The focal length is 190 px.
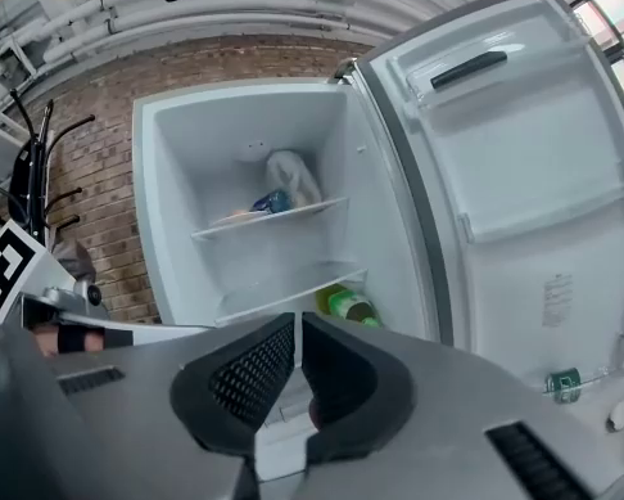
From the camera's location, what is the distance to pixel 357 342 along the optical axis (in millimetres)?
76

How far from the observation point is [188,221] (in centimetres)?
39.2

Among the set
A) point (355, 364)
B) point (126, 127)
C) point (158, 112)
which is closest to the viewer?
point (355, 364)

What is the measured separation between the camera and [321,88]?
332 mm

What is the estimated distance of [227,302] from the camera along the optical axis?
595 millimetres

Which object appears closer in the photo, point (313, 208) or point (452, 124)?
point (452, 124)

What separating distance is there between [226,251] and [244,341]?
2.130 feet

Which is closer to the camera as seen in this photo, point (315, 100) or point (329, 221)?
point (315, 100)

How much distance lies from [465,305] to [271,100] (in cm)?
53.2

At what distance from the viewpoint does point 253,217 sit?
431 millimetres

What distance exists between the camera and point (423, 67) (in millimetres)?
224

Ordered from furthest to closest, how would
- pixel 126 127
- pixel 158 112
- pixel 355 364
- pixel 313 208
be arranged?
pixel 126 127, pixel 313 208, pixel 158 112, pixel 355 364

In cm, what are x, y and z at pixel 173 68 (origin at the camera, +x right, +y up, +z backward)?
(-76.6, 99.6, -64.6)

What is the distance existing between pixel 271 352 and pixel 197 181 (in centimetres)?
65.7

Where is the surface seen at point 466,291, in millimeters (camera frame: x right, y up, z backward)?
(264, -76, -290)

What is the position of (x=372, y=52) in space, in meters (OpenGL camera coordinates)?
(0.132, 0.386, -0.264)

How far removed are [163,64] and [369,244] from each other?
1.43 meters

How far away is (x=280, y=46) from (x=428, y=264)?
150.4 centimetres

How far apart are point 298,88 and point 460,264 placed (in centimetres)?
44.8

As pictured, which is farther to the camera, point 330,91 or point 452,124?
point 330,91

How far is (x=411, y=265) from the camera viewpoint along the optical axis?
0.38 meters

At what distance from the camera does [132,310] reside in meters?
0.63

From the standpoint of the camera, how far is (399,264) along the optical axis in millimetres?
414
